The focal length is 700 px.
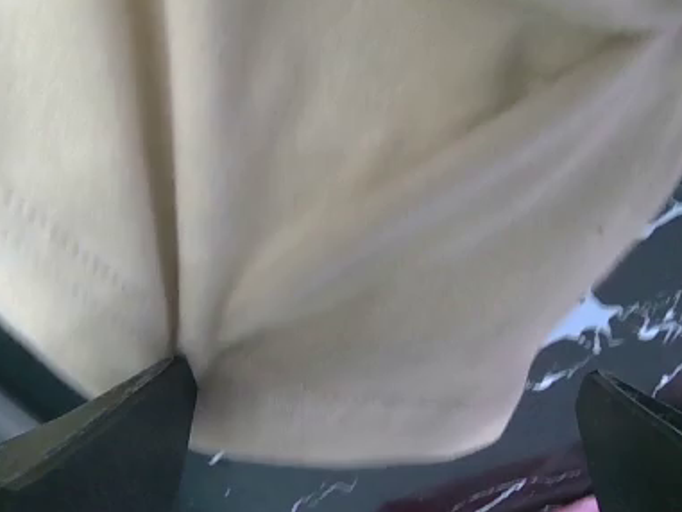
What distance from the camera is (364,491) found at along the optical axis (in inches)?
7.61

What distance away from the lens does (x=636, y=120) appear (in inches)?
4.83

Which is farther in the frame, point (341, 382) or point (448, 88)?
point (341, 382)

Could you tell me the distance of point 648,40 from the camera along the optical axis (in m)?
0.116

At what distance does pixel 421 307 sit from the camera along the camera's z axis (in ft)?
0.469

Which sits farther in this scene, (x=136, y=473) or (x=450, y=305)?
(x=450, y=305)

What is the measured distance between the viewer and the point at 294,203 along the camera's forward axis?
0.131m

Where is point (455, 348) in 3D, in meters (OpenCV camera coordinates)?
(0.025, 0.020, 0.150)

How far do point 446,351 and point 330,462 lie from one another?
5.5 centimetres

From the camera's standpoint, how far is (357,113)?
126 millimetres

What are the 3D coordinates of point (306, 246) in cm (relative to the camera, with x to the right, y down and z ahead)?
(-0.6, -0.2, 13.2)

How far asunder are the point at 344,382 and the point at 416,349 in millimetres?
17

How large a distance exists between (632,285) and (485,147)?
0.059 meters

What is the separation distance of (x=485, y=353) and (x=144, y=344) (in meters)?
0.072

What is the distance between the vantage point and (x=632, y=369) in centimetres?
17.5

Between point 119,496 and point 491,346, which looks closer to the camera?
point 119,496

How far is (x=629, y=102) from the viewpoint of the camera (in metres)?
0.120

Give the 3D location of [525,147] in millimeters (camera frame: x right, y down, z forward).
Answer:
(33, -19, 123)

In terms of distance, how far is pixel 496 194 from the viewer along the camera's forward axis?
13.0cm

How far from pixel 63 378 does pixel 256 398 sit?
0.056 meters

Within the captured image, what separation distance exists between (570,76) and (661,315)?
0.074 meters
